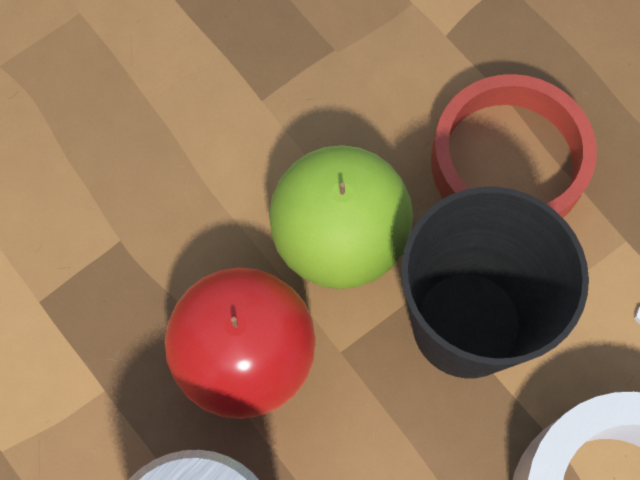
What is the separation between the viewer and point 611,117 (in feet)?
1.98

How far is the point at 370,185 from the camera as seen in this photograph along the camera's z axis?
513 millimetres

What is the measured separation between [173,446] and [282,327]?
0.10 metres

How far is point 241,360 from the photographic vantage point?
483mm

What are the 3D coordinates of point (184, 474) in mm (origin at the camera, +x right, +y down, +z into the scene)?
(-57, 99, 425)

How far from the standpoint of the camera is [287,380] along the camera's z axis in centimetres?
49.5

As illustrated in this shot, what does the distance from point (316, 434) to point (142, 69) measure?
24.5 cm

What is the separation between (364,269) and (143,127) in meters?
0.17

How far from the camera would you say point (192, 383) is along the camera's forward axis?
0.49m

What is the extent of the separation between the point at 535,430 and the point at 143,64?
31.5 centimetres

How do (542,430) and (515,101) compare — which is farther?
(515,101)

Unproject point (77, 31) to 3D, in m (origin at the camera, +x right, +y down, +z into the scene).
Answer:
(-0.150, -0.129, 0.622)

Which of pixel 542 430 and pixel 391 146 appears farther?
pixel 391 146

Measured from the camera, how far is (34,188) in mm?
587

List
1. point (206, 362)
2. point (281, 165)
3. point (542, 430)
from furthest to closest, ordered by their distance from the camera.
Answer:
1. point (281, 165)
2. point (542, 430)
3. point (206, 362)

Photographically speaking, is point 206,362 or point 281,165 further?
point 281,165

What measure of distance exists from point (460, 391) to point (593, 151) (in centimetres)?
15.5

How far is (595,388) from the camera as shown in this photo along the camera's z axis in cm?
54.8

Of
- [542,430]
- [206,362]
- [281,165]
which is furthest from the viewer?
[281,165]

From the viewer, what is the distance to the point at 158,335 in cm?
55.7

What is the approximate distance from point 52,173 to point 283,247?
0.518ft

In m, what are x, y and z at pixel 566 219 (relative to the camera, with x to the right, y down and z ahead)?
(0.142, -0.012, 0.581)

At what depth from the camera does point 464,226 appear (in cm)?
51.3
